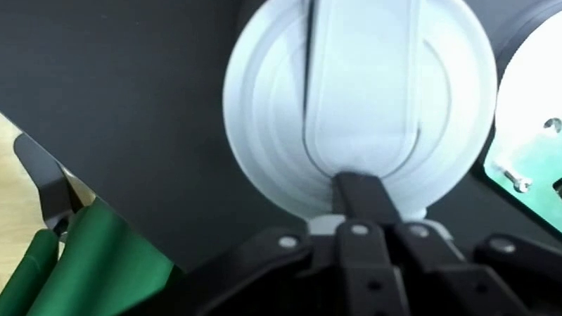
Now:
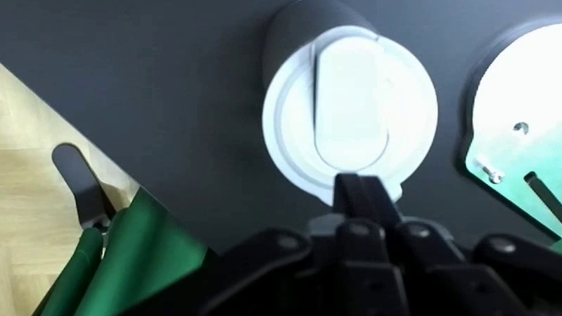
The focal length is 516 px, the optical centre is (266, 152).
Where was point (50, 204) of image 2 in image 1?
[12, 198]
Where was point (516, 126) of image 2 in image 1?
[547, 122]
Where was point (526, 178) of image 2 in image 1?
[555, 185]
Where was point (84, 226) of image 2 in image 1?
[48, 222]
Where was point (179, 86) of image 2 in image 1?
[134, 64]
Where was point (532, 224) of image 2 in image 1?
[558, 240]
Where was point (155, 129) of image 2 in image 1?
[105, 117]
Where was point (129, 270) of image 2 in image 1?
[84, 280]
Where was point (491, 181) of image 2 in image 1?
[516, 189]
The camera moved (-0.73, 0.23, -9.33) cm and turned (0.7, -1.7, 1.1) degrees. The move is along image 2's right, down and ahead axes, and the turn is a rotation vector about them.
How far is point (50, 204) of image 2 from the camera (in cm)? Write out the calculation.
In image 1: (12, 198)
Lens distortion: small
With the camera's turn undone = (12, 198) rotated by (-0.7, 1.7, -1.1) degrees = (31, 208)
Parallax in x = 31 - 50 = -19 px
Pixels from centre = 31 - 266 = -235 px
Depth = (focal length · move right - pixels from centre · move ahead) / parallax = (516 · (-0.73) - (-235) · (-9.33)) / (-19) = (-376.68 - 2192.55) / (-19) = -2569.23 / (-19) = 135.2 cm
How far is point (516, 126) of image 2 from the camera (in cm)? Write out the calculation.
In image 1: (547, 122)
Lens distortion: small
With the camera's turn undone = (547, 122) rotated by (-0.7, 1.7, -1.1) degrees = (566, 122)
Parallax in x = 566 - 516 = 50 px
Pixels from centre = 566 - 266 = 300 px
Depth = (focal length · move right - pixels from centre · move ahead) / parallax = (516 · (-0.73) - 300 · (-9.33)) / 50 = (-376.68 - (-2799)) / 50 = 2422.32 / 50 = 48.4 cm
